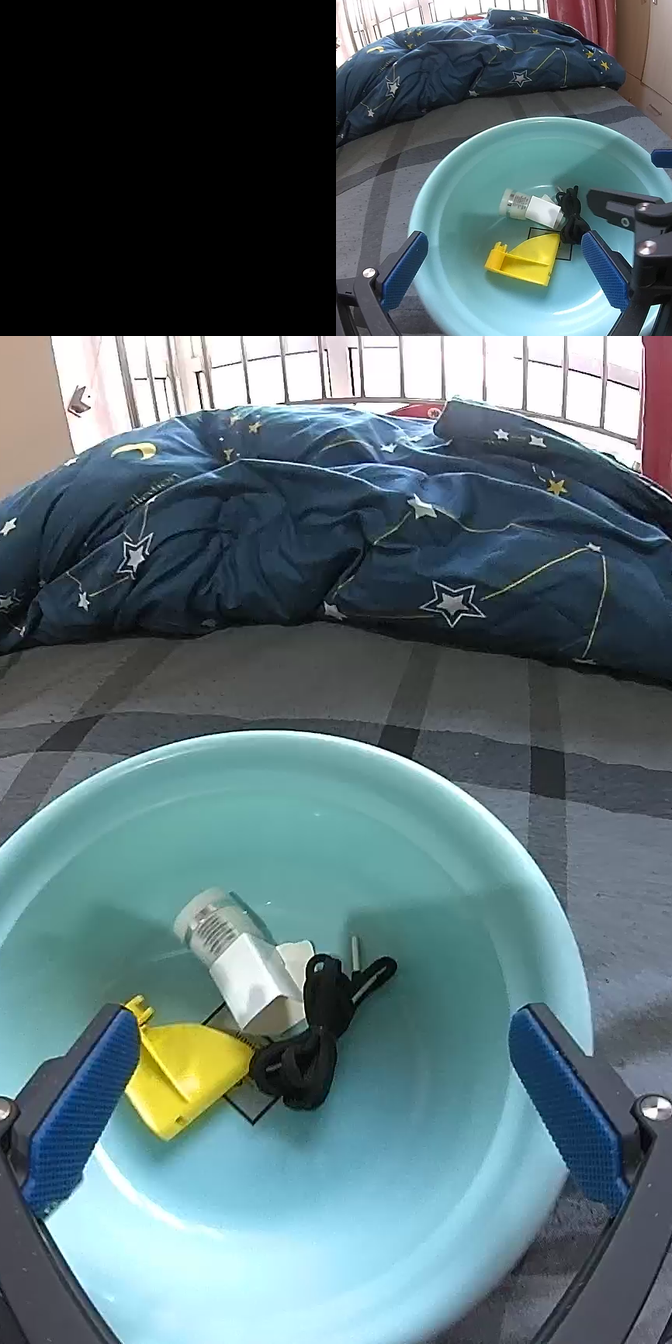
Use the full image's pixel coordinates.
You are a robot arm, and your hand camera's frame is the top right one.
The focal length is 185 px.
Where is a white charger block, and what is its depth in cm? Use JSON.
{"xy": [544, 213], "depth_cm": 21.4}
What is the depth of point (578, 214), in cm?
21.7
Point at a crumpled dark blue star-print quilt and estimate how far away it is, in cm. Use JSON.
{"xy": [446, 70], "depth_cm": 41.5}
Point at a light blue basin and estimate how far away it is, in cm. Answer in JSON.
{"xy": [476, 157], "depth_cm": 22.3}
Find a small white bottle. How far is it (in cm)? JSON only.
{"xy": [515, 204], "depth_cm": 22.9}
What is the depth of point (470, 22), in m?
0.485
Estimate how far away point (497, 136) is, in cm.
23.1
